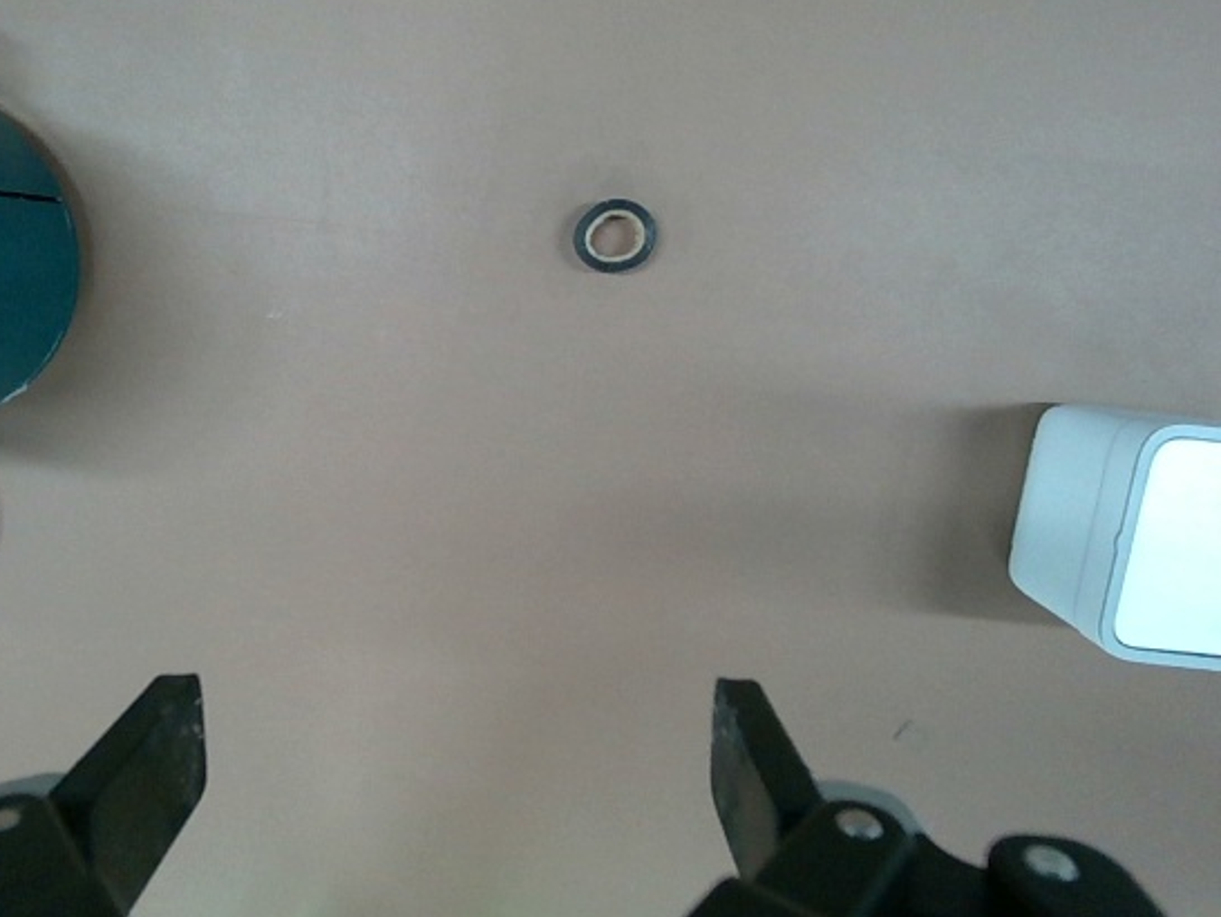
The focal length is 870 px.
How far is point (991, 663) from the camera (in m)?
0.651
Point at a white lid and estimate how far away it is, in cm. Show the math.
Location: (1168, 598)
Edge pixels: (1167, 441), (1167, 649)
Apparent size = 649 - 441 = 208 px
True size ≈ 12.7 cm
Distance = focal length × true size / apparent size = 870 × 12.7 / 208 = 53.1 cm
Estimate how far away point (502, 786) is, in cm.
67.5
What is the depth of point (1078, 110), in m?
0.590
